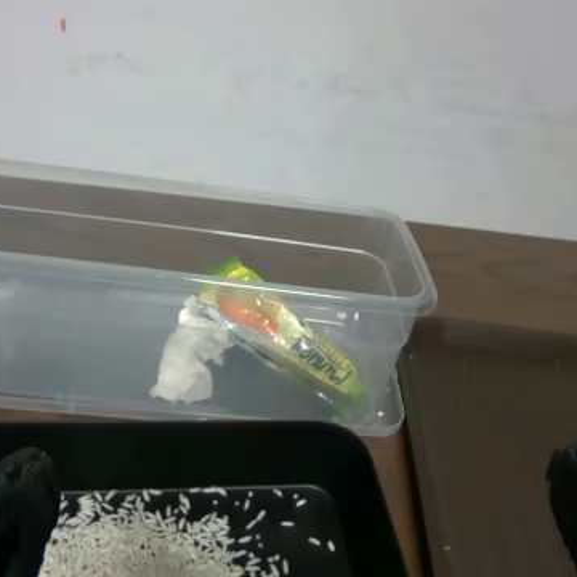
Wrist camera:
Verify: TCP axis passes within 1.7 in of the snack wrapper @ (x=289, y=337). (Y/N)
N
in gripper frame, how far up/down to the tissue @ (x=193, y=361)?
down: 3.6 in
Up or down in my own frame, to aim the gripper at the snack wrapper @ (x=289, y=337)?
down
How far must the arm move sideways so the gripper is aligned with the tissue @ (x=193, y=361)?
left: 2.3 in
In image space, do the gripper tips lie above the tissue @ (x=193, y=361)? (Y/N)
N
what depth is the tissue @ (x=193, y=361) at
11.5 in
